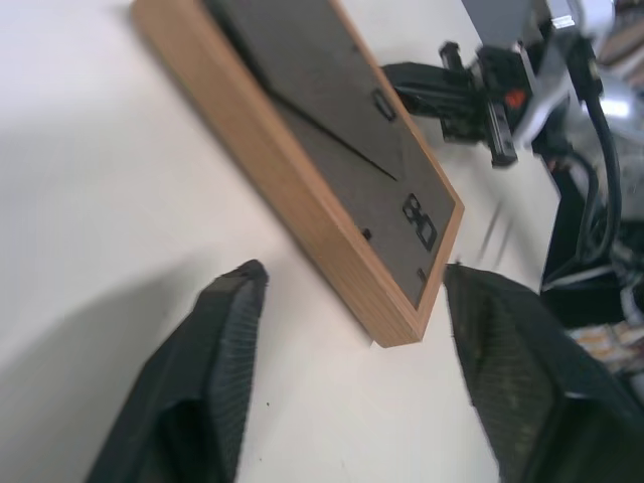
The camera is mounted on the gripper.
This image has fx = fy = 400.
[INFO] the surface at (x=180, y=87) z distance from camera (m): 0.14
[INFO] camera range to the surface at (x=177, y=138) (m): 0.14
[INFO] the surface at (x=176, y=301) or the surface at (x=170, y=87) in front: surface at (x=176, y=301)
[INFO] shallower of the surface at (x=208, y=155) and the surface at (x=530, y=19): surface at (x=208, y=155)
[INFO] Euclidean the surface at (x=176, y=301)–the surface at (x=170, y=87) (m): 0.08
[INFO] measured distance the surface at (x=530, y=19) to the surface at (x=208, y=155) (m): 0.19
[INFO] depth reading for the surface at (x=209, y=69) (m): 0.13
